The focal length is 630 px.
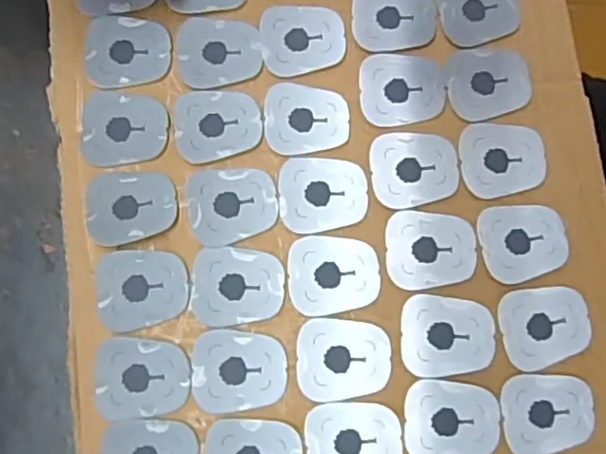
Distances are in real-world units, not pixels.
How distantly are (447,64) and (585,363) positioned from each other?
0.478ft

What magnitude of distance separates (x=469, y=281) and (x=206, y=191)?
0.120 m

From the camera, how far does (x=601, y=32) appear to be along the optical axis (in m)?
1.192

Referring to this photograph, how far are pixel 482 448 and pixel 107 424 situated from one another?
0.154 m

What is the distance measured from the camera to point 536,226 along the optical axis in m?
0.281

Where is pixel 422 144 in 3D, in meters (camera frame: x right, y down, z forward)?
(0.054, -0.037, 0.284)

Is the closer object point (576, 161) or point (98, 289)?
point (98, 289)

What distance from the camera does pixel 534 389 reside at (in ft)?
0.874

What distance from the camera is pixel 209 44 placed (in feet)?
0.947

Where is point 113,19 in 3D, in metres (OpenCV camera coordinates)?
(-0.087, -0.095, 0.288)

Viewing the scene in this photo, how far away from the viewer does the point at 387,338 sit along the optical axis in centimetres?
26.6

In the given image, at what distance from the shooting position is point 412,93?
0.954 feet

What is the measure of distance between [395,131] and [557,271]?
0.306 ft

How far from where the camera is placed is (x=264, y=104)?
0.939 ft

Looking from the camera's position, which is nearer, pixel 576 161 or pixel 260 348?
pixel 260 348

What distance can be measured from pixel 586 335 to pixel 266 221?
14.5 centimetres

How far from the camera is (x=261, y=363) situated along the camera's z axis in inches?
10.32

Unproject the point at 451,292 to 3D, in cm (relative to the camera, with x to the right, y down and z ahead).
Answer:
(6.4, 2.8, 27.3)

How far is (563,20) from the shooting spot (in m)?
0.307

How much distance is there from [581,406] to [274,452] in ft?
0.426
